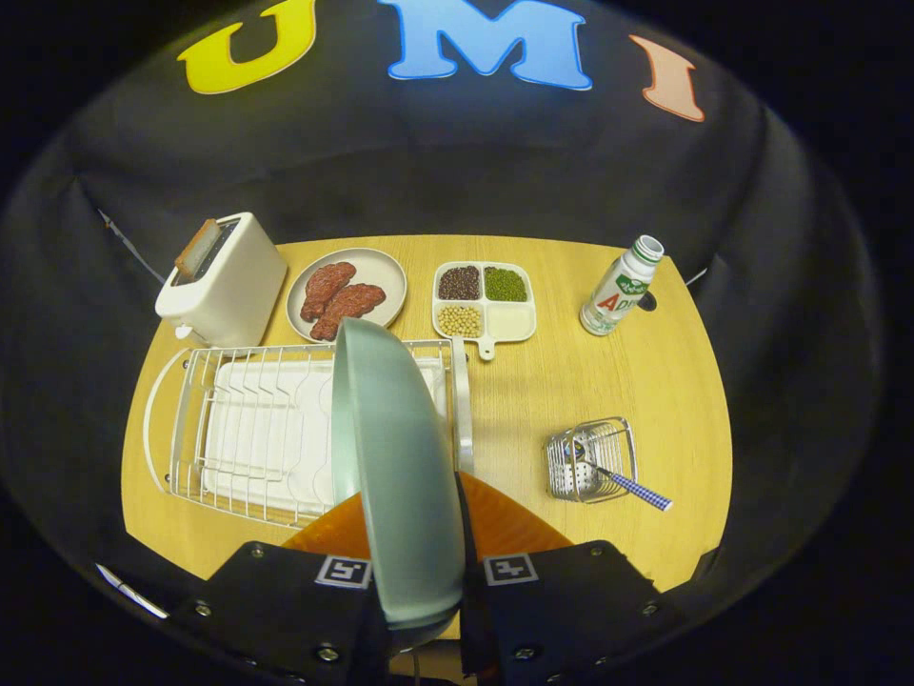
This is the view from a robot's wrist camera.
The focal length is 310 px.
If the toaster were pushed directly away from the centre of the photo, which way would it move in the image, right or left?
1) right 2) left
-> 2
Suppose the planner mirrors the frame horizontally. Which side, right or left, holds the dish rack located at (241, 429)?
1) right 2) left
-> 1
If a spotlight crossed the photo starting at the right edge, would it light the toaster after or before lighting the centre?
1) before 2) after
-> 2
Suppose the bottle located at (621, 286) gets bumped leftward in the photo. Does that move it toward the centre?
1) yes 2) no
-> 1
